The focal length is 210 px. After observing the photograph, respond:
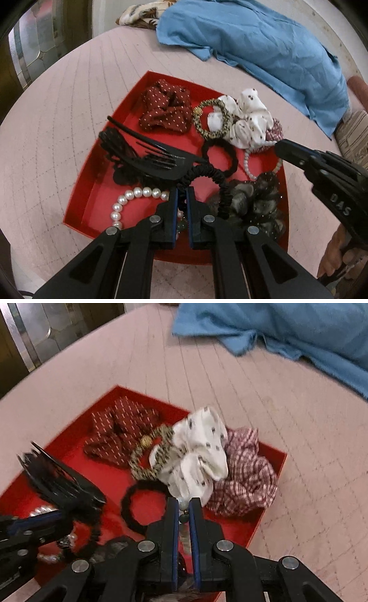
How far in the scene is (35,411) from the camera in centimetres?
32.2

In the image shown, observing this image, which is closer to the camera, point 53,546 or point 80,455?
point 53,546

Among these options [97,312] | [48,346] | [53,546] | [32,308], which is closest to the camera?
[53,546]

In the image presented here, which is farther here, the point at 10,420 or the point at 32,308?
the point at 32,308

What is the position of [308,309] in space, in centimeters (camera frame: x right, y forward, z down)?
(24.9, 29.3, -27.9)

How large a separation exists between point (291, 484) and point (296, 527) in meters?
0.05

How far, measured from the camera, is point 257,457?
171 millimetres

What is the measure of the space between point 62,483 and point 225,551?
176mm

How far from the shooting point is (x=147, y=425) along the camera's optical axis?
9.51 inches

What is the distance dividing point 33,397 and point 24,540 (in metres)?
0.37

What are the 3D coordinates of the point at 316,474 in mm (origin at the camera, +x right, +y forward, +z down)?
(156, 214, 27)

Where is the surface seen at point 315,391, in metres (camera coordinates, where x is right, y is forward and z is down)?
(0.227, 0.305, -0.105)

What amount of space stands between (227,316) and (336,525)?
448 millimetres

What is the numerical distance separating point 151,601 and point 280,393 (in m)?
0.32

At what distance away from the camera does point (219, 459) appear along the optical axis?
5.99 inches

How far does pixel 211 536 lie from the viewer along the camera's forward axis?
8.8 cm

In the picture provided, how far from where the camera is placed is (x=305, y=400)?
290 mm

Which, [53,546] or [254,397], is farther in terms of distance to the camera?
[254,397]

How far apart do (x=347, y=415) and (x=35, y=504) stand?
0.47m

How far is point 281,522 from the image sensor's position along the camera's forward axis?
0.614 feet

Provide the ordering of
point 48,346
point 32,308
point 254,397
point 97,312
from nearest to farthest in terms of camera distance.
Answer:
point 254,397 < point 32,308 < point 48,346 < point 97,312

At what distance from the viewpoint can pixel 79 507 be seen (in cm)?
17.4

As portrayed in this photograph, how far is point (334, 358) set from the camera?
1.064 feet
